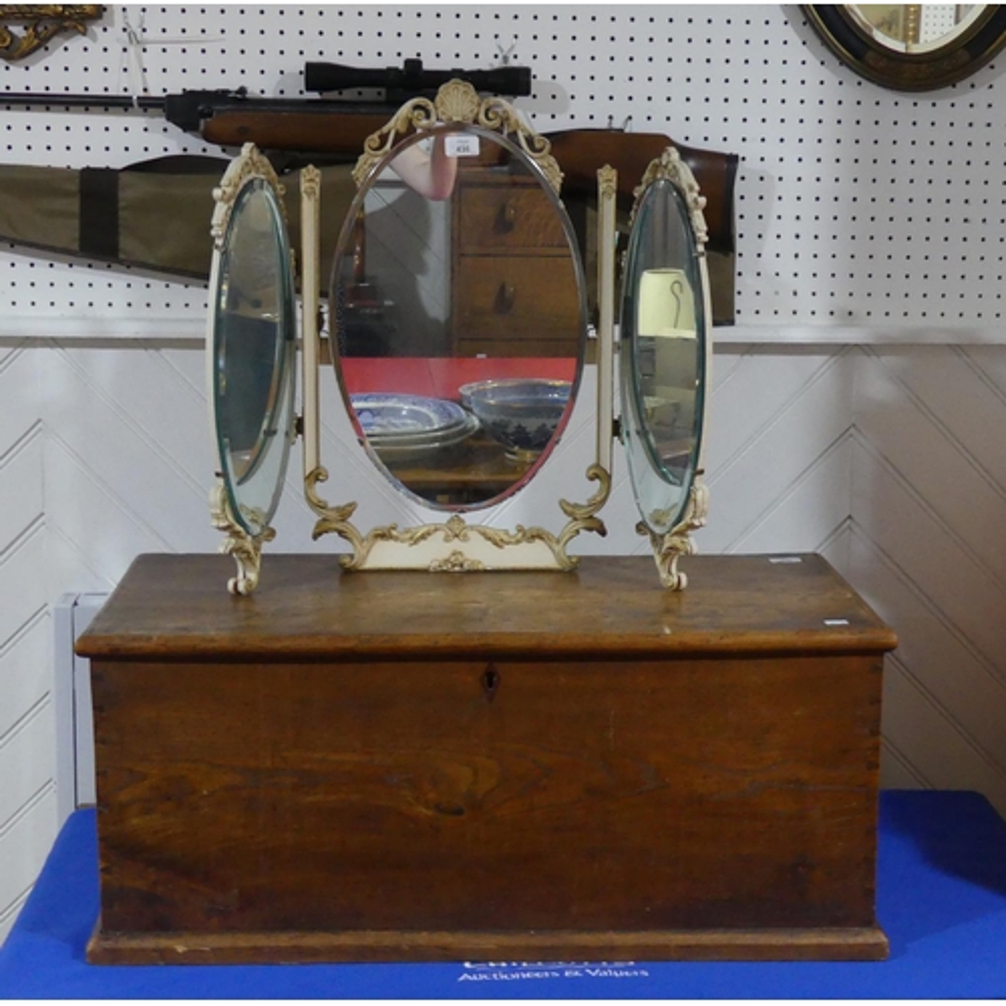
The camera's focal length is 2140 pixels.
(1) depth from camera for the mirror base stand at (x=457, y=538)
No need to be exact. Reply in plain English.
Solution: The mirror base stand at (x=457, y=538) is at a depth of 248 centimeters.
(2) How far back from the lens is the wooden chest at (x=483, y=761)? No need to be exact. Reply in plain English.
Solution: The camera is separated from the wooden chest at (x=483, y=761) by 226 centimeters.
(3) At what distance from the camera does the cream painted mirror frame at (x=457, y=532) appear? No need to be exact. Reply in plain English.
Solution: The cream painted mirror frame at (x=457, y=532) lies at roughly 247 centimeters from the camera.
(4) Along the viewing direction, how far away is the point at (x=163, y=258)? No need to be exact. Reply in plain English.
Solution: In camera coordinates, the point at (x=163, y=258) has a depth of 268 centimeters.
